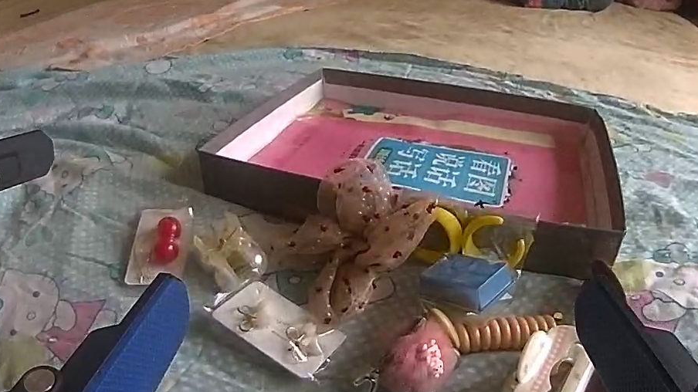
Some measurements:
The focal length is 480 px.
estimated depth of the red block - Red block not found
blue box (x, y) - (469,285)
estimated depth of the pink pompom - 7.9 inches
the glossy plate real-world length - No glossy plate in this image
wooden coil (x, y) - (503,329)
